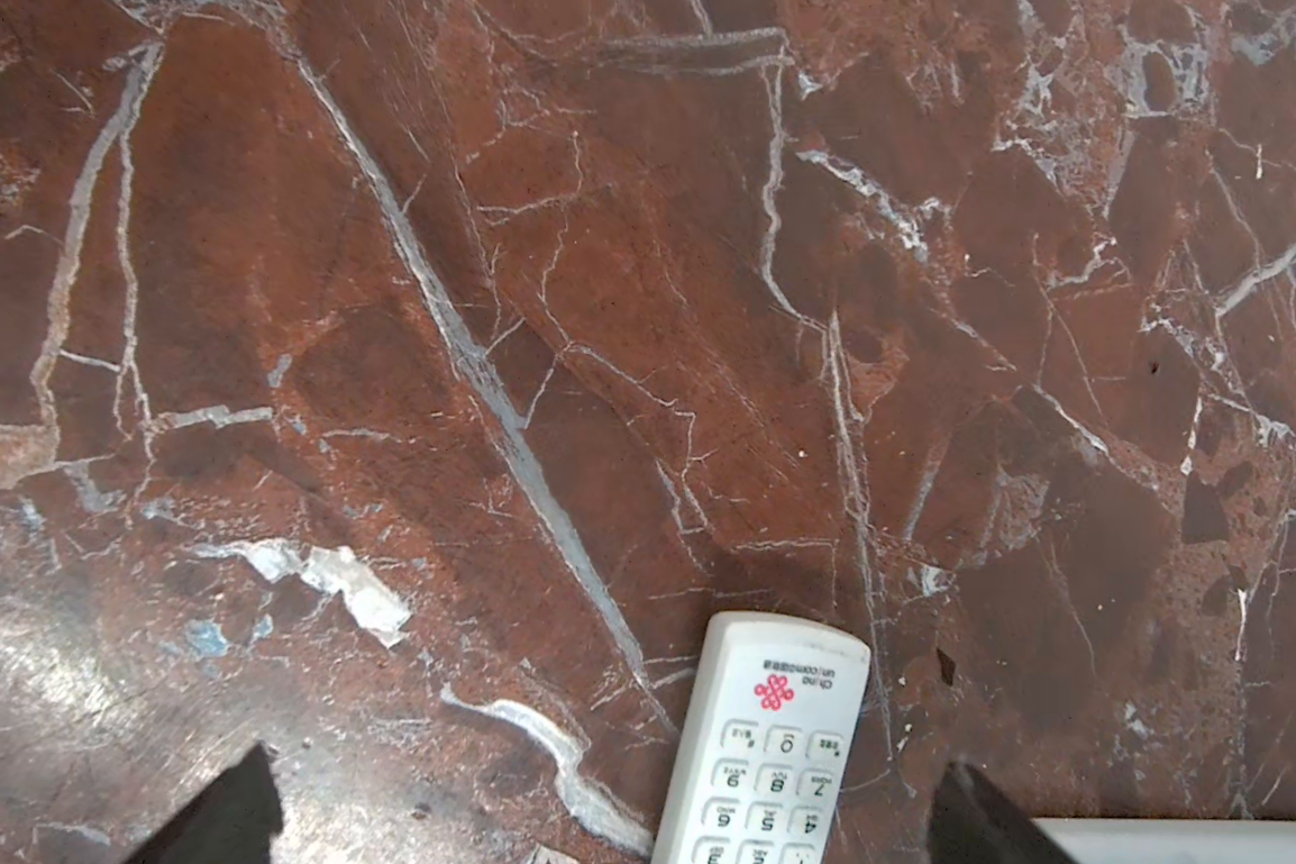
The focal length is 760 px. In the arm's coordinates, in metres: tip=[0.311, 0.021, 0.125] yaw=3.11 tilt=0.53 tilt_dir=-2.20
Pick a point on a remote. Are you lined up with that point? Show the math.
Remote: at (777, 693)
Where the gripper would land: (455, 565)
Offset right in the picture ≈ 0.086 m
Offset up in the picture ≈ -0.035 m
Picture right, in the arm's axes = (cos(yaw), sin(yaw)) = (cos(3.11), sin(3.11)) = (-1.000, 0.032)
Picture up, in the arm's axes = (-sin(yaw), cos(yaw)) = (-0.032, -1.000)
Move = offset right * picture right + offset up * picture up = 0.086 * (-1.000, 0.032) + (-0.035) * (-0.032, -1.000) = (-0.085, 0.038) m
New position = tip + move = (0.311, 0.021) + (-0.085, 0.038) = (0.226, 0.059) m
Distance to move = sqrt((-0.085)^2 + 0.038^2) = 0.093 m
Lined up (within 0.02 m)? 0.093 >= 0.02, so no
